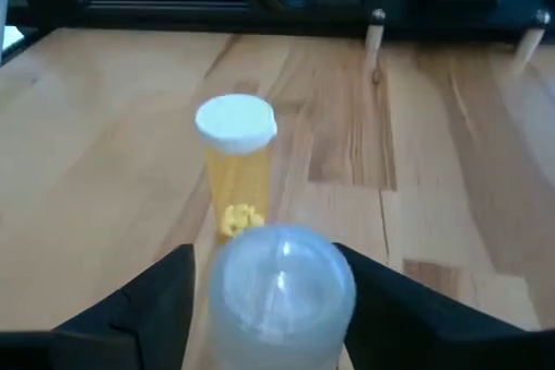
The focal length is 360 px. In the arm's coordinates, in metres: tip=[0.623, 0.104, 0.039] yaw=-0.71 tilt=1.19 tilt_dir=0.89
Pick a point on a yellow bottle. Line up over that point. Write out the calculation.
Yellow bottle: at (236, 164)
Going straight down, the gripper lands at: (265, 315)
Offset right in the image ≈ -0.008 m
Offset up in the image ≈ 0.028 m
Image right, in the arm's axes = (cos(yaw), sin(yaw)) = (cos(-0.71), sin(-0.71)) = (0.758, -0.652)
Image up, in the arm's axes = (-sin(yaw), cos(yaw)) = (0.652, 0.758)
Move = offset right * image right + offset up * image up = -0.008 * (0.758, -0.652) + 0.028 * (0.652, 0.758) = (0.012, 0.026) m
Target = tip + move = (0.623, 0.104) + (0.012, 0.026) = (0.635, 0.130) m
Length of the move = sqrt(0.012^2 + 0.026^2) = 0.029 m
Lined up already (within 0.02 m)? 0.029 >= 0.02, so no
